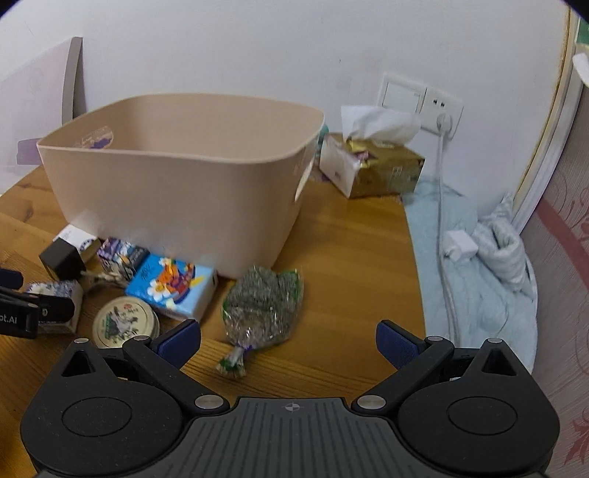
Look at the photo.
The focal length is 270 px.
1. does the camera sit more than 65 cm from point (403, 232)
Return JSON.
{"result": false}
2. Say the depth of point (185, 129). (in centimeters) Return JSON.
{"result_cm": 33.5}
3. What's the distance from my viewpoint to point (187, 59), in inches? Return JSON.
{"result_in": 17.7}
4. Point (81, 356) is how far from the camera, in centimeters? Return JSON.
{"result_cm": 6.9}
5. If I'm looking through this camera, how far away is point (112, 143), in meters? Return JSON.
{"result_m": 0.305}
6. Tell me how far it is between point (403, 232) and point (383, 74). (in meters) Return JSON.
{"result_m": 0.332}
